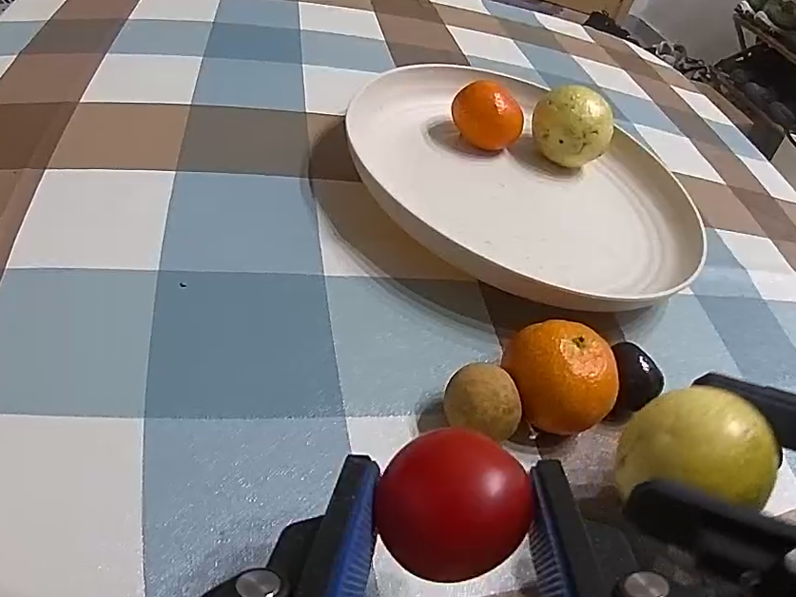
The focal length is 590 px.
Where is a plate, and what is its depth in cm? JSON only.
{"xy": [604, 235], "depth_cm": 35.3}
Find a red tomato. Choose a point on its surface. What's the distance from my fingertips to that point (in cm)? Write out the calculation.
Where the fingertips would meet: at (452, 475), depth ≈ 13.1 cm
Red tomato: at (451, 497), depth ≈ 10.1 cm
Forward = object depth - fingertip depth = 10.1 - 13.1 = -3.0 cm
Right of the fingertips ≈ 0.0 cm
Down from the fingertips ≈ -0.4 cm
Total distance = √(forward² + right² + down²) = √((-3.0)² + 0.0² + (-0.4)²) = 3.0 cm
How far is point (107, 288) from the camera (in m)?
0.22
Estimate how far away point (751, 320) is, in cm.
35.6
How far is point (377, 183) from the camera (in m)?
0.27
